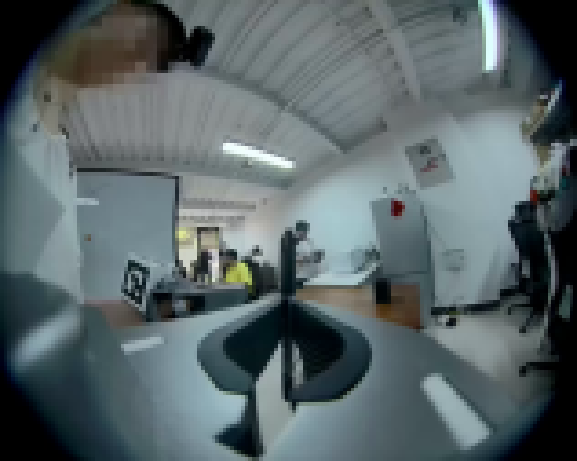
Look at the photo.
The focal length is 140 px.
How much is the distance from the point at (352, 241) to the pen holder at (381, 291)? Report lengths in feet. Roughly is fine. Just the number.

5

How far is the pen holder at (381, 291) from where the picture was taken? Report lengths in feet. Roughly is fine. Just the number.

2

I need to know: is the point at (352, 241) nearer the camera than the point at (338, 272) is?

no

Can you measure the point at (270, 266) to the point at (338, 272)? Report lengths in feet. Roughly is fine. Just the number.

9

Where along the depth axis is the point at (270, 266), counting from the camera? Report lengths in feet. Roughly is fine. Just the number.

13

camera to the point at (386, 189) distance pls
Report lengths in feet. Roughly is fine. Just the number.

5

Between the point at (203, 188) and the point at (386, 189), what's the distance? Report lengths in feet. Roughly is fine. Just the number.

12

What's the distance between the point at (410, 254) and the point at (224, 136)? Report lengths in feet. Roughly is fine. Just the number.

9

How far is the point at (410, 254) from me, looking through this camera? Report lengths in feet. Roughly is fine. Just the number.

4

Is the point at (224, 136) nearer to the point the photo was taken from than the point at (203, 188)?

yes

